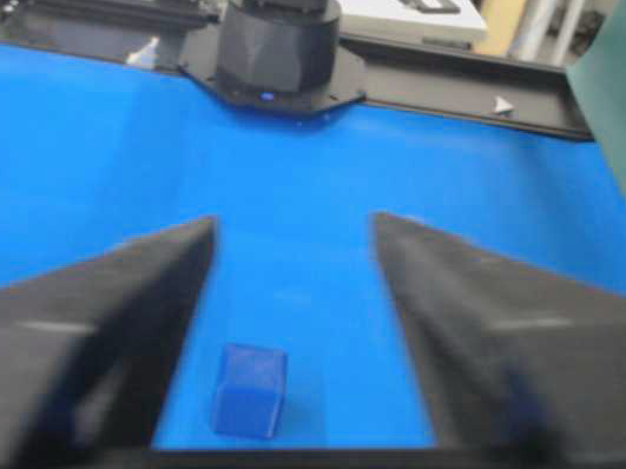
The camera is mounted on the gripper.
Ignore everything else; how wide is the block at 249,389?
3.8 cm

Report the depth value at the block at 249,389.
The depth is 42.5 cm.

